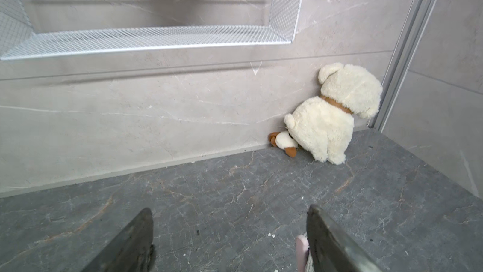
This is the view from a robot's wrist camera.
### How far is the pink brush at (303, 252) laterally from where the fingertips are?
6 centimeters to the right

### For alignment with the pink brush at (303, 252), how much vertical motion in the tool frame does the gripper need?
9 centimeters down

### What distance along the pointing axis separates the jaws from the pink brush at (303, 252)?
roughly 4 centimeters

